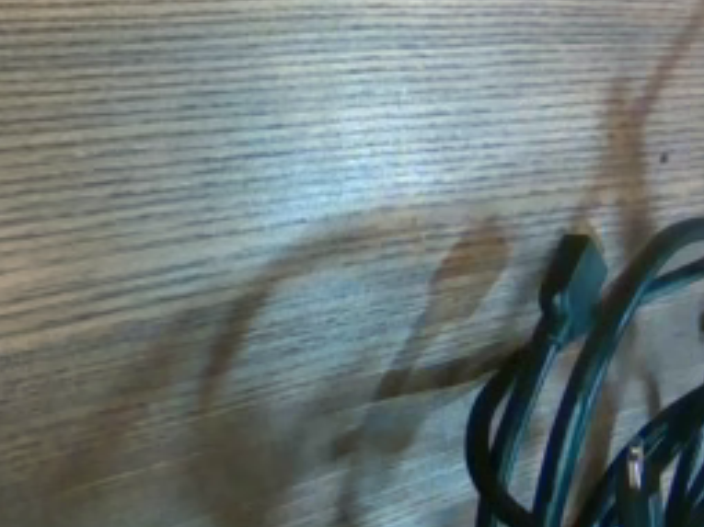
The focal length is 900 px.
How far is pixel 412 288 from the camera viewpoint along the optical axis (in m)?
0.230

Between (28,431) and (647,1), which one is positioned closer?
(28,431)

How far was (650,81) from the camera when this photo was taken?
0.285 metres

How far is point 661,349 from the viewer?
0.302 m

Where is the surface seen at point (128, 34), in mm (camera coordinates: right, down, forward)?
(-44, -45, 173)

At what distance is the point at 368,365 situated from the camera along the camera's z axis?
22.2cm

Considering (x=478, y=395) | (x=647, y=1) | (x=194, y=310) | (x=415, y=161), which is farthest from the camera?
(x=647, y=1)

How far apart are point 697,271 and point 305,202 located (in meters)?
0.157

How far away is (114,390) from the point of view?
0.177 metres

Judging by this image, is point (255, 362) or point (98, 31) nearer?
point (98, 31)

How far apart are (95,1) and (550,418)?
0.172 m

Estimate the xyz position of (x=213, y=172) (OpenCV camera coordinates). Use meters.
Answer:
(-0.030, -0.019, 0.189)

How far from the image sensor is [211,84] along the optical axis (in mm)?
186

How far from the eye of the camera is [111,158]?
0.567ft

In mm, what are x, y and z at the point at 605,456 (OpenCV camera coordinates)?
(74, 58, 289)

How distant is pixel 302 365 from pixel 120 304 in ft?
0.164

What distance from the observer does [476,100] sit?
0.238m

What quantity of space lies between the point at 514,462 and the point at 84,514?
129mm

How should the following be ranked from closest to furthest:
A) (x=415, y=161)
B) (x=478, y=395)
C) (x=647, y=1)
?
(x=415, y=161), (x=478, y=395), (x=647, y=1)

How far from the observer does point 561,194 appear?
0.263m

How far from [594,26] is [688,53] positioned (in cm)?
4.5

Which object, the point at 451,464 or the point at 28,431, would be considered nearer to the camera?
the point at 28,431

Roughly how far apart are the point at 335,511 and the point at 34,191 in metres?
0.109
